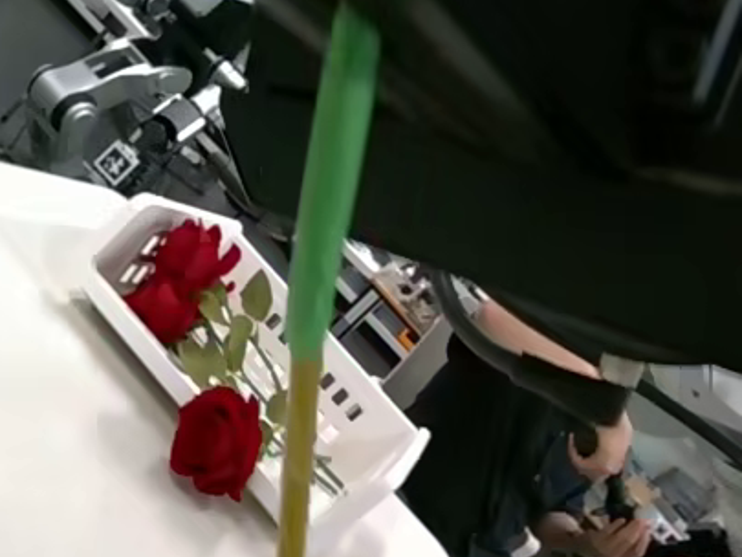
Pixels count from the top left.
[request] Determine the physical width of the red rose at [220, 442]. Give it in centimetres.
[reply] The red rose at [220, 442]: about 6.9 cm.
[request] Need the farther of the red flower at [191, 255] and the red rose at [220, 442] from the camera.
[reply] That would be the red flower.
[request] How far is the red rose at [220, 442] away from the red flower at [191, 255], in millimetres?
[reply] It's about 228 mm.
